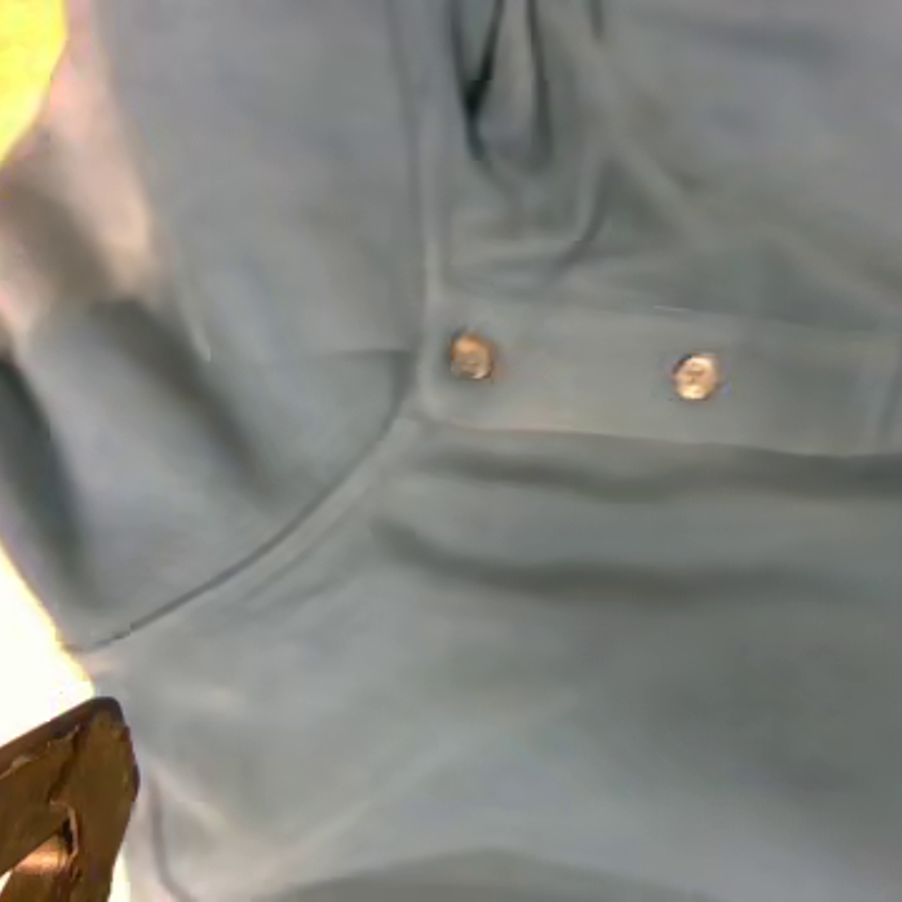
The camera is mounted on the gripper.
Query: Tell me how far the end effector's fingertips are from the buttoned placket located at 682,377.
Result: 14.5 cm.
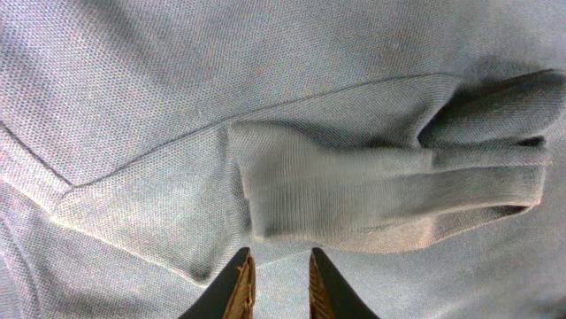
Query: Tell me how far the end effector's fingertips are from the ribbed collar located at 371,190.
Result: 6.1 cm.
